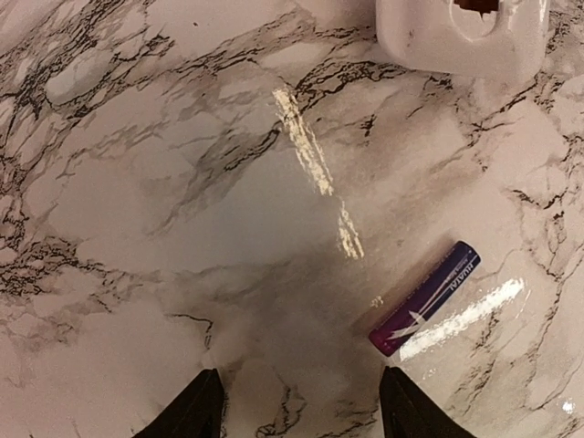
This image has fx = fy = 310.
the spot at (374, 45) distance from viewpoint:
9 cm
the spot at (133, 224) camera distance:
10 cm
the spot at (504, 173) depth estimate:
9 cm
distance camera to the spot at (362, 319):
10 cm
the spot at (227, 133) depth estimate:
10 cm
the spot at (102, 354) distance from lens:
10 cm
